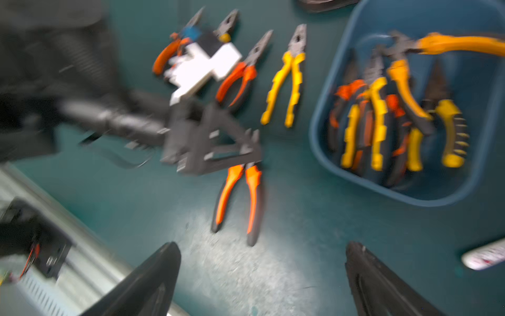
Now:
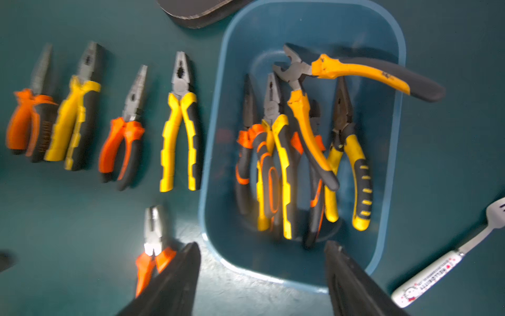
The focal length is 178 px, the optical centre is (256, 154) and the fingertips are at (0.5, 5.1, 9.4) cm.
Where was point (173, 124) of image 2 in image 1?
[283, 73]
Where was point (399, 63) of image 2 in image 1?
out of view
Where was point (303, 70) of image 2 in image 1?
[408, 46]
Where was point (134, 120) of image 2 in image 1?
[252, 66]
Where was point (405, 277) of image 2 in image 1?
[479, 243]
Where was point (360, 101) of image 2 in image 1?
[455, 81]
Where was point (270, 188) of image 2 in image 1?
[367, 127]
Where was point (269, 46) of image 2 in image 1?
[378, 29]
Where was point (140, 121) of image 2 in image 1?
[255, 68]
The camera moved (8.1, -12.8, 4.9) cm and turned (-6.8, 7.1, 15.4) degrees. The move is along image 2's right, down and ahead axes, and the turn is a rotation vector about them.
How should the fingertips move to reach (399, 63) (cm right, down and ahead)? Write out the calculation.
Match in image 1: out of view, so can't triangulate
Depth by eye ≈ 15.6 cm
Right of the camera ≈ 12.6 cm
Down from the camera ≈ -7.5 cm
Offset = (right, down, depth) − fingertips = (12.6, -7.5, 15.6) − (0.5, 5.1, 9.4) = (12.1, -12.6, 6.2) cm
Would the fingertips close on that exact spot? no
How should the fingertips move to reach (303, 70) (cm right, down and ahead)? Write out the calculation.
Match in image 1: (408, 46)
Lens distortion: small
Without the rotation = (408, 46) rotated by (6.8, -7.1, -15.4) degrees = (350, -9)
Disparity in y = -9 − 70 = -79 px
Pixels from centre = -9 − 154 = -163 px
Depth = (focal length × move down − pixels from centre × move ahead) ÷ disparity = (178 × (-12.8) − (-163) × 4.9) ÷ (-79) = (-2278.4 − (-798.7)) ÷ (-79) = -1479.7 ÷ (-79) = 18.7 cm
Right of the camera ≈ 4.9 cm
Down from the camera ≈ -8.2 cm
Offset = (right, down, depth) − fingertips = (4.9, -8.2, 18.7) − (0.5, 5.1, 9.4) = (4.4, -13.3, 9.3) cm
Would the fingertips close on that exact spot? no
